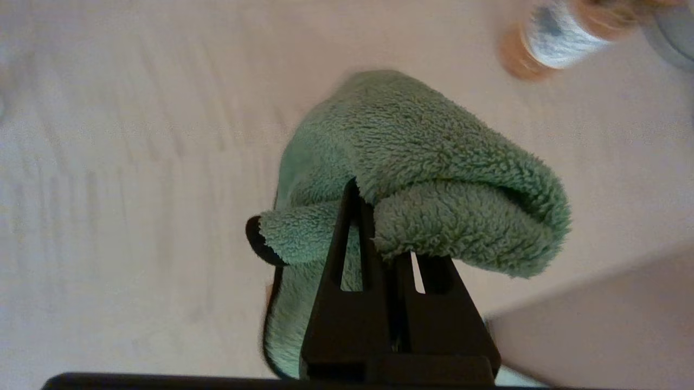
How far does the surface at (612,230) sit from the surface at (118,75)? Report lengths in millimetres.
Roughly 515 millimetres.

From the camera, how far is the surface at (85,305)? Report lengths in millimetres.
Roughly 251 millimetres.

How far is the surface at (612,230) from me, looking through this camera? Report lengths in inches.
Looks like 15.7 inches.

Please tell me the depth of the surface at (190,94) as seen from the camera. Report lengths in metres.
It's roughly 0.288 metres from the lens.

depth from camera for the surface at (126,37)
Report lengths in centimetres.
It's about 28.0 centimetres away.

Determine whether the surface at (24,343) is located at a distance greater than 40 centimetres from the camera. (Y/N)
N

